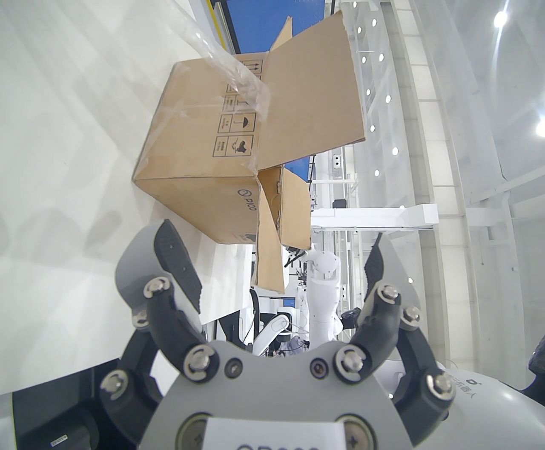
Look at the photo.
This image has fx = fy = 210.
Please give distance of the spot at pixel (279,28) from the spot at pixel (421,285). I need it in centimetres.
873.4 centimetres
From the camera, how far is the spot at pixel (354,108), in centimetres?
21.1 centimetres
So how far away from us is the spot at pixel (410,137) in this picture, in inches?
299.7 inches
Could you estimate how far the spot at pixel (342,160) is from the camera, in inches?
335.8 inches
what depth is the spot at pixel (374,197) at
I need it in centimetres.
852.0 centimetres
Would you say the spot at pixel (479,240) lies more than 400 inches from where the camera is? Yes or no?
no
